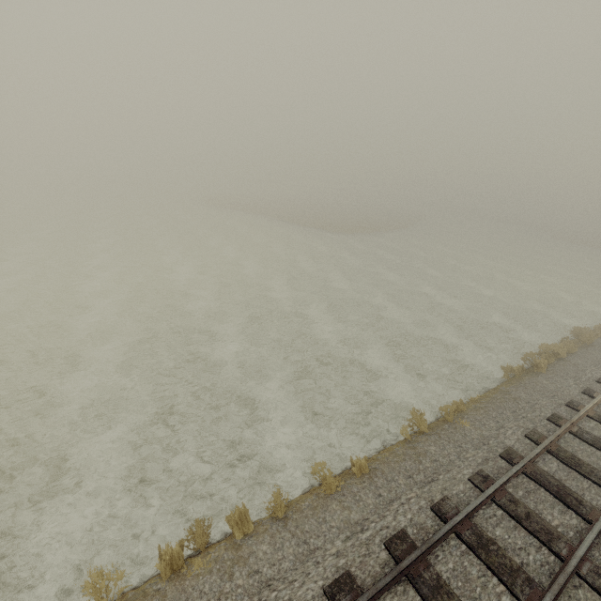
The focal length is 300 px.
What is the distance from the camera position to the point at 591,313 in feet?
68.5

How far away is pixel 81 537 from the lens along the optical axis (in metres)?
6.38

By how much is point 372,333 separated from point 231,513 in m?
10.9

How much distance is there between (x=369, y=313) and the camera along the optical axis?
17.8 meters

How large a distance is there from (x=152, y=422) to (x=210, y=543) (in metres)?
4.24

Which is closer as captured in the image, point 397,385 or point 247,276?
point 397,385

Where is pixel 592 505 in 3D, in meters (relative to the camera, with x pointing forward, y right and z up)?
(6.79, 6.59, -4.64)

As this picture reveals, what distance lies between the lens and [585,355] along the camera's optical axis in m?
13.7

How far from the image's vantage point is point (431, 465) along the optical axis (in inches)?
302

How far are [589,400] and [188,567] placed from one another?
43.0 ft

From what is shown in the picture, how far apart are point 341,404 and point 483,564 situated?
5.49 meters

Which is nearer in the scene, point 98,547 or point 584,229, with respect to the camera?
point 98,547

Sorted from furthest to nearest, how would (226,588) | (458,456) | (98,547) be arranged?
(458,456), (98,547), (226,588)

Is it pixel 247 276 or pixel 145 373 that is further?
pixel 247 276

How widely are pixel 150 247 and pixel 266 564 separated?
28.1 metres

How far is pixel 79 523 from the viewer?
662 centimetres

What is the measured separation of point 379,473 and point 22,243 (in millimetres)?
33383

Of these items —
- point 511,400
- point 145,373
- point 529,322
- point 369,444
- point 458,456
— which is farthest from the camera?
point 529,322

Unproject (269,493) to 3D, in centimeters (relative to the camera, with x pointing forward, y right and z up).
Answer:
(746, -78, -479)

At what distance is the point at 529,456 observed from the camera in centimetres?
769

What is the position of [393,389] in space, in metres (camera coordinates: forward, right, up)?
(11.54, 3.59, -3.41)

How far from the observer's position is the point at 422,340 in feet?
50.0

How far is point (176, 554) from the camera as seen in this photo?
5.54 m
